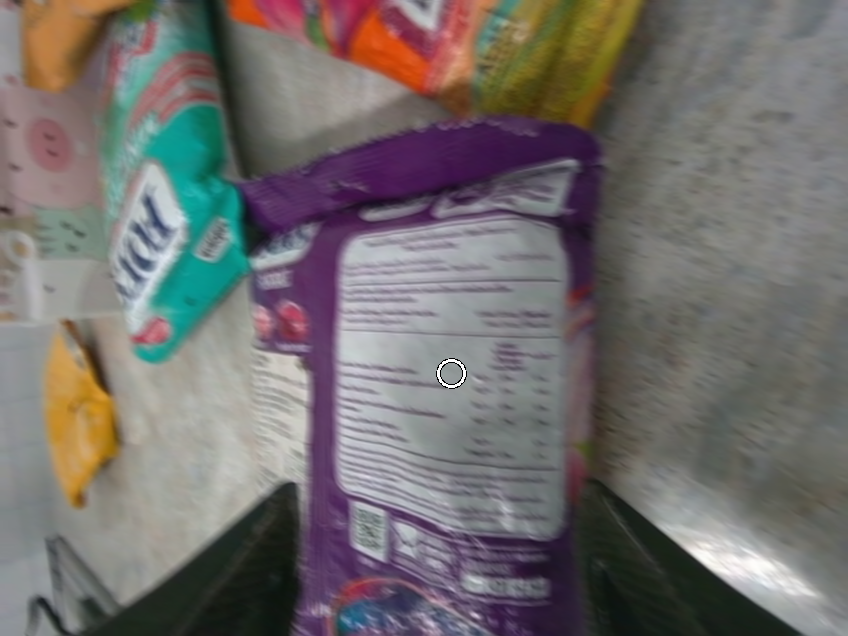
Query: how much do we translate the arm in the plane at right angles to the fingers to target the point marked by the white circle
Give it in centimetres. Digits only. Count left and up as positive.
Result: [-0.2, 2.0]
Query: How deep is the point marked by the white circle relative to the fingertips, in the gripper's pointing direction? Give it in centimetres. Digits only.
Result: 1.5
